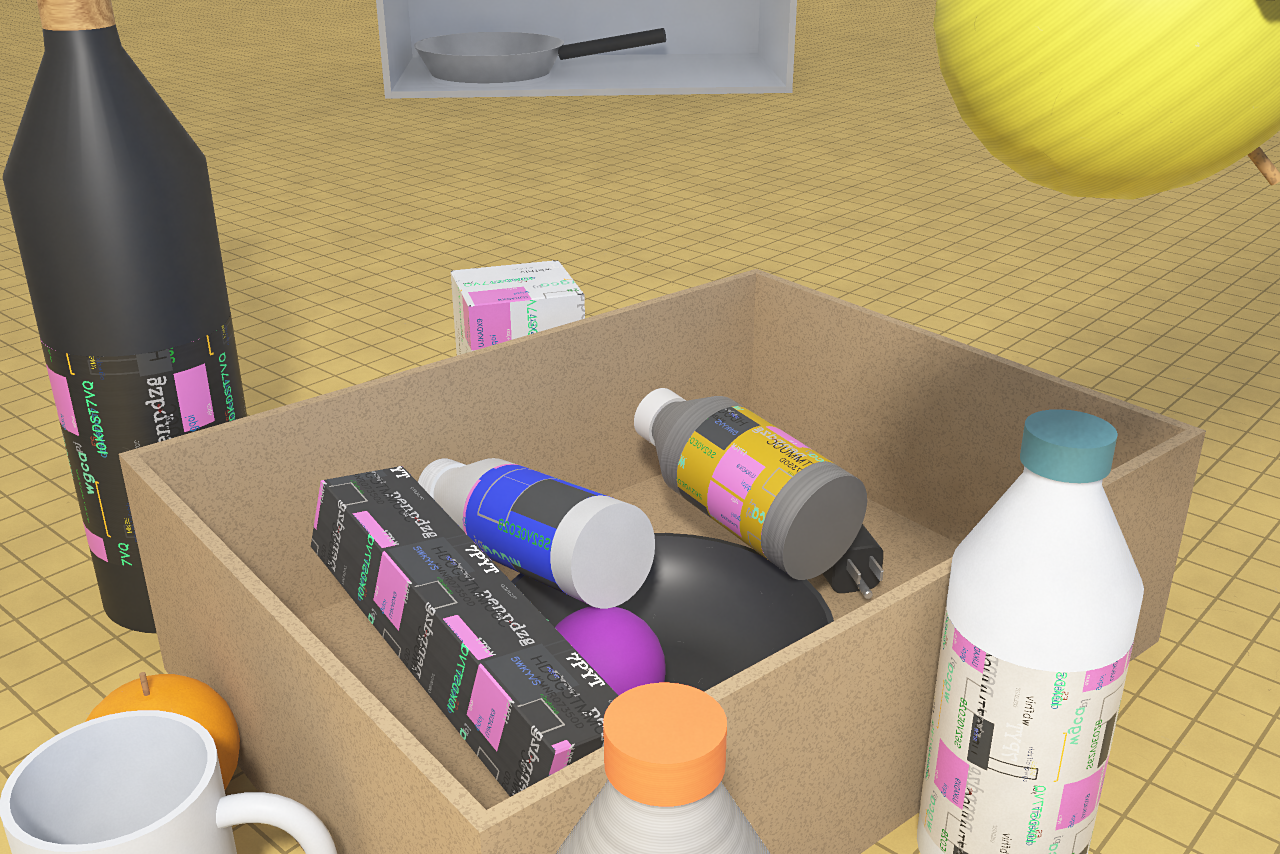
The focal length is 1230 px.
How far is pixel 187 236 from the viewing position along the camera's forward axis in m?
0.566

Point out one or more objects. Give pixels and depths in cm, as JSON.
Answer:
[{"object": "box", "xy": [461, 627], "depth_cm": 48.4}]

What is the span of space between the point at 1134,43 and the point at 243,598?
374 mm

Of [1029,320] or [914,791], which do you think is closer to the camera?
[914,791]

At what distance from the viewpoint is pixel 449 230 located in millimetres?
1258

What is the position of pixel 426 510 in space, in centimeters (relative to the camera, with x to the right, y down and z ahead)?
(-9.5, 3.7, 54.7)

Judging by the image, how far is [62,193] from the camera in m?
0.532

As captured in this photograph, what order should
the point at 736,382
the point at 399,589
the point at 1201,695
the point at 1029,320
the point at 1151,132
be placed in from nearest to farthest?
the point at 1151,132 → the point at 399,589 → the point at 1201,695 → the point at 736,382 → the point at 1029,320

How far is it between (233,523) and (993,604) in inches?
14.33

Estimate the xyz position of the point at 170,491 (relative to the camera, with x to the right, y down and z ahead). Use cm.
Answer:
(-20.0, 2.7, 52.4)

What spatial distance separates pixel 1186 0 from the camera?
0.634ft

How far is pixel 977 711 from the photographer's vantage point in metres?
0.443

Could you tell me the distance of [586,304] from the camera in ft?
3.494

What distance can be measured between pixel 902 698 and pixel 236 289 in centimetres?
81.0

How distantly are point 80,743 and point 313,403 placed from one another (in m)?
0.214

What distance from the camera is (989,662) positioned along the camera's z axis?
1.417 feet

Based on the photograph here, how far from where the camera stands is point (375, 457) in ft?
2.092

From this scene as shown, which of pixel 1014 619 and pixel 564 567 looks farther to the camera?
pixel 564 567
